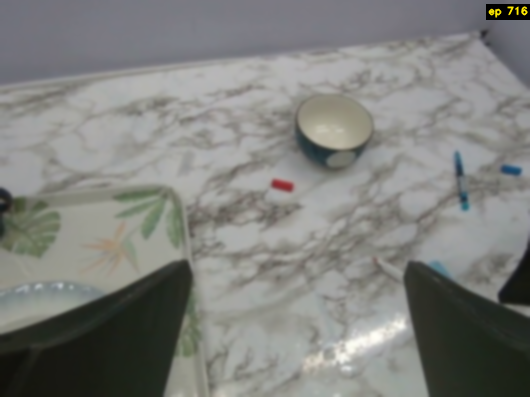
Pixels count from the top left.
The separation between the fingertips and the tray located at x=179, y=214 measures 380 millimeters.
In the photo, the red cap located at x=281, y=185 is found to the left of the gripper.
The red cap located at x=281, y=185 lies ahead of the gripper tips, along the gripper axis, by 307 millimeters.
